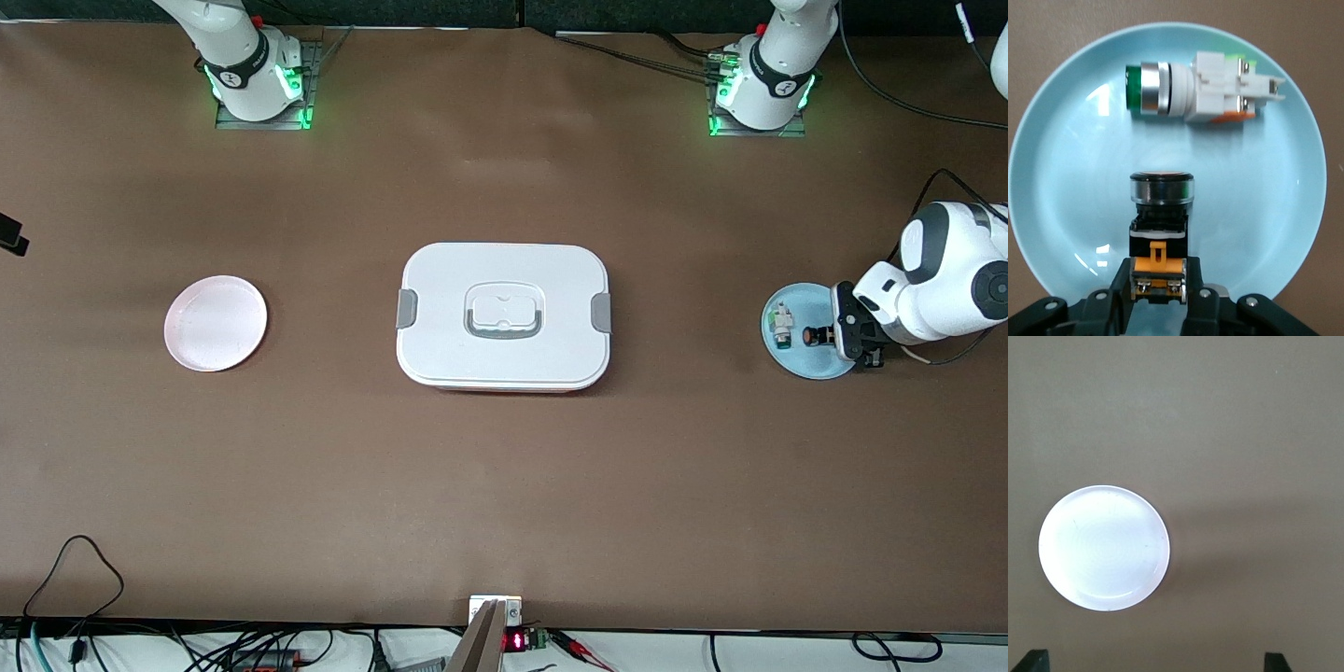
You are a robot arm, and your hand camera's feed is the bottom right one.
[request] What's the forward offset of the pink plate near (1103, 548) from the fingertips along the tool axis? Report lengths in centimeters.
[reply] 37.4
